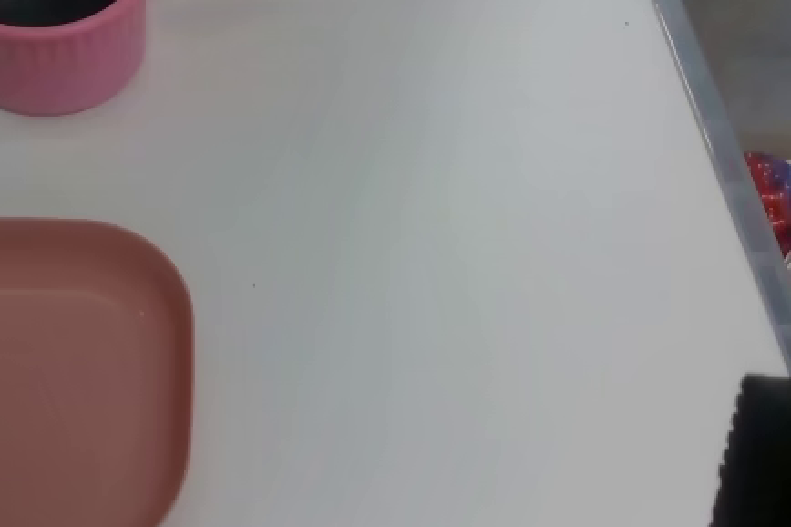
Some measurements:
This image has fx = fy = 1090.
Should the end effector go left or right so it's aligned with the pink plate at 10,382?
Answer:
left
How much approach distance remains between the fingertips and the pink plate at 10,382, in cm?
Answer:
23.9 centimetres
